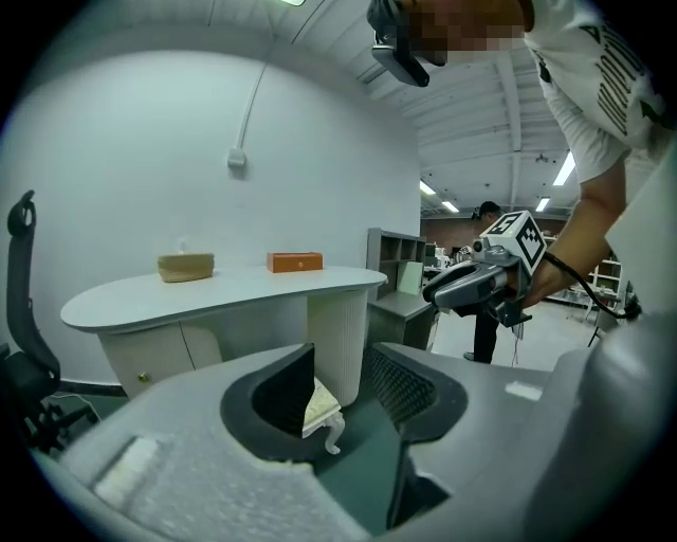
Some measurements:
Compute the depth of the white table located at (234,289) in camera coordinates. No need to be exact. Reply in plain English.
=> Looks like 16 inches.
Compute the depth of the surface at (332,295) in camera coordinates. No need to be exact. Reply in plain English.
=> Looks like 24 inches.
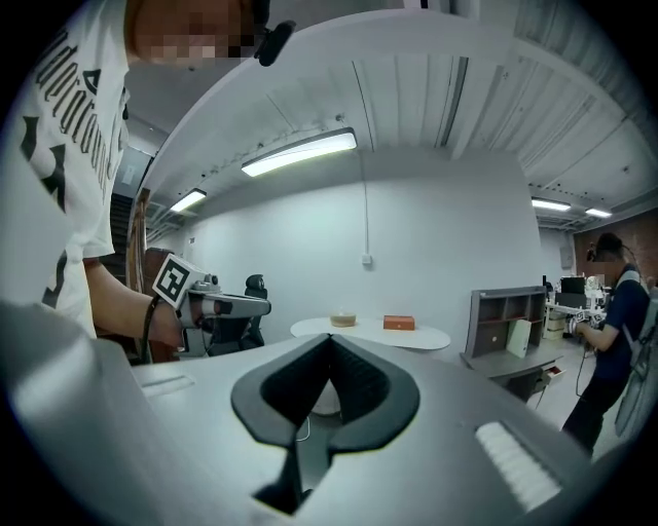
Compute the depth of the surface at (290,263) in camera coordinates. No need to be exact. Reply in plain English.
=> Looks like 70 inches.
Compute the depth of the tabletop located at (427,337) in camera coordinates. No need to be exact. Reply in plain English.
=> Looks like 37 inches.
